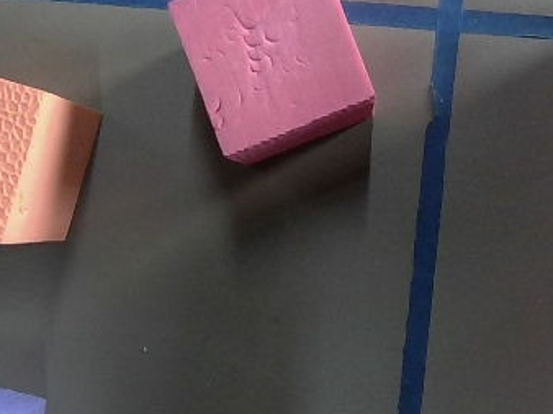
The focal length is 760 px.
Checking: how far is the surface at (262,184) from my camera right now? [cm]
33.5 cm
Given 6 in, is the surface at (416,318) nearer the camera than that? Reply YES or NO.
NO
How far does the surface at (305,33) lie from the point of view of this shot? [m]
0.275 m
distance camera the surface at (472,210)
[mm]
324 mm
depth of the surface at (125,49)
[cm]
34.2 cm
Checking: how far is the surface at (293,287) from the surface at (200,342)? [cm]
4.9 cm
